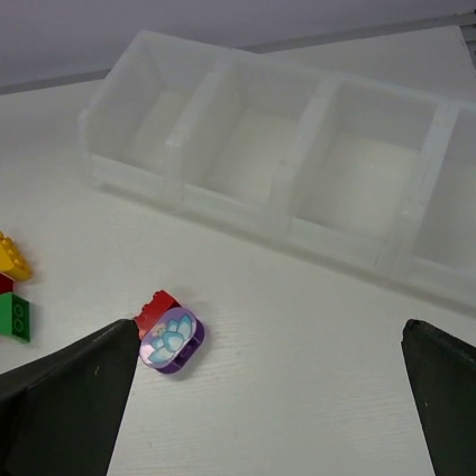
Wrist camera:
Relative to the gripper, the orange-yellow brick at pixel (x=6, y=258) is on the left.
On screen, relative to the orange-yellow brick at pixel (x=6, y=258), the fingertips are lower.
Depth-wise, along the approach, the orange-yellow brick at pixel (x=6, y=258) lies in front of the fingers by 228 millimetres.
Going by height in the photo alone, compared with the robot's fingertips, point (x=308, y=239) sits higher.
